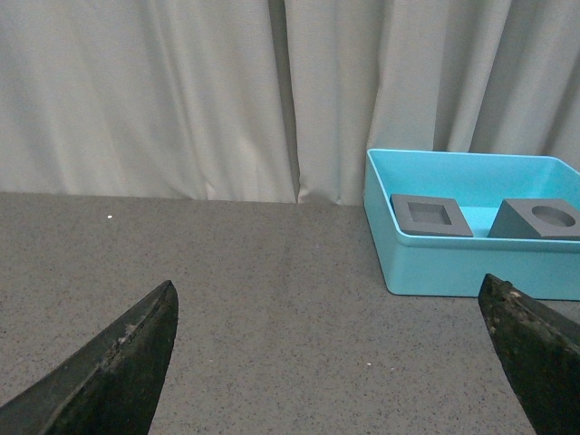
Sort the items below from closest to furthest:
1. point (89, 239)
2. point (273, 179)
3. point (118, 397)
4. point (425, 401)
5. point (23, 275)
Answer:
1. point (118, 397)
2. point (425, 401)
3. point (23, 275)
4. point (89, 239)
5. point (273, 179)

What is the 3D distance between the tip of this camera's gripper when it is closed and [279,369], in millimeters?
308

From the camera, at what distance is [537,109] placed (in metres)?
0.572

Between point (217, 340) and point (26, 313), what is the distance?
0.239m

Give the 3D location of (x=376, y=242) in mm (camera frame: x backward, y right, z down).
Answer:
(-539, 130, 29)

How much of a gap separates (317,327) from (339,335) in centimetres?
2.7

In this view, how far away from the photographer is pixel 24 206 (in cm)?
63.3

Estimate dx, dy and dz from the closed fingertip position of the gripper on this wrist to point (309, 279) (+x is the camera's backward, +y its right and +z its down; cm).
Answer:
(-39.2, 1.7, 5.8)

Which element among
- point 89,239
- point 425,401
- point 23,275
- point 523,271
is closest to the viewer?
point 425,401

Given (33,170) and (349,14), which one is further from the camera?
(33,170)

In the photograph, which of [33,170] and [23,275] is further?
[33,170]

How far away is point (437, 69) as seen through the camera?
20.47 inches

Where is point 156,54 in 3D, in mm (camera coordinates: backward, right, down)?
(-535, -198, -250)

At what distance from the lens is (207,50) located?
530 millimetres

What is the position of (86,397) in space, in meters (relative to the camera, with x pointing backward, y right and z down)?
(-0.061, -0.035, 0.030)

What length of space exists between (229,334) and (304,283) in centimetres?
12.5

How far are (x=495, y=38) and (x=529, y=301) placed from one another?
543 millimetres

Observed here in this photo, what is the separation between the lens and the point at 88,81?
551 millimetres

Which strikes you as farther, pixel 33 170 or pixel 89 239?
pixel 33 170

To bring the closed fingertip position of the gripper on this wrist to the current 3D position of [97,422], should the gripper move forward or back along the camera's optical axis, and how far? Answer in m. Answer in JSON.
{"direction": "back", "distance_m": 0.037}

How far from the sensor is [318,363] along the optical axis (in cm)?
38.5

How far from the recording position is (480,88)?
53.6 cm

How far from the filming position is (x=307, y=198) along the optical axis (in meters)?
0.643

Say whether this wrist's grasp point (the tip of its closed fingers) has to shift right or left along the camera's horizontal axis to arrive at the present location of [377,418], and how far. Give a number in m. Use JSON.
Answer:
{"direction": "right", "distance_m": 0.072}

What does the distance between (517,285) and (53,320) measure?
567mm

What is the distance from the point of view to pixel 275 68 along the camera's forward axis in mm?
533

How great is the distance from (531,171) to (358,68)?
0.357 meters
